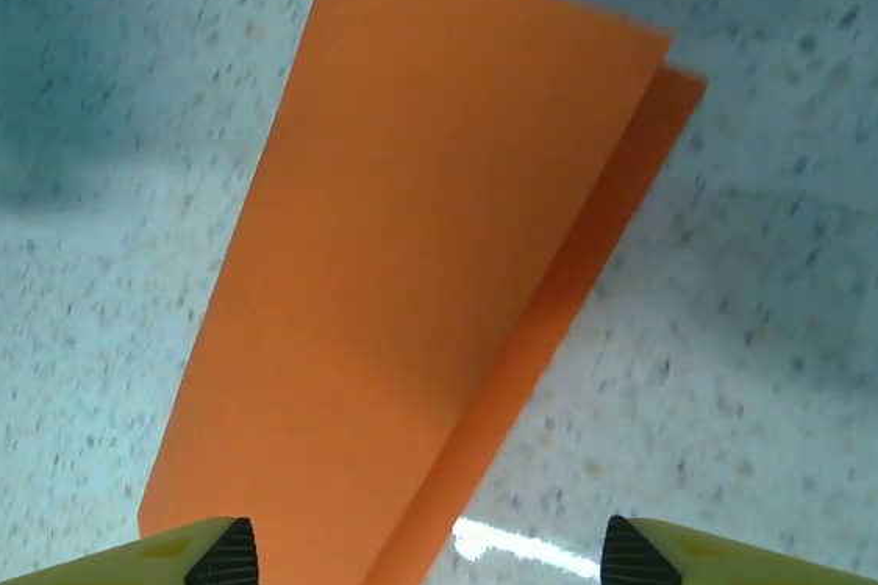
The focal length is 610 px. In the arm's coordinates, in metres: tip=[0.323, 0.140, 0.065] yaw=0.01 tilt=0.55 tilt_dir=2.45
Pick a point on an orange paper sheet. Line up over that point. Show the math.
Orange paper sheet: at (458, 107)
Spot straight below the gripper: (535, 439)
Gap right in the picture ≈ -0.013 m
Gap up in the picture ≈ 0.075 m
Picture right, in the arm's axes = (cos(yaw), sin(yaw)) = (cos(0.01), sin(0.01)) = (1.000, 0.010)
Picture up, in the arm's axes = (-sin(yaw), cos(yaw)) = (-0.010, 1.000)
Move = gap right * picture right + gap up * picture up = -0.013 * (1.000, 0.010) + 0.075 * (-0.010, 1.000) = (-0.014, 0.075) m
Goal = tip + move = (0.323, 0.140) + (-0.014, 0.075) = (0.309, 0.215) m
Length of the move = sqrt((-0.014)^2 + 0.075^2) = 0.076 m
Lined up already (within 0.02 m)? 0.076 >= 0.02, so no
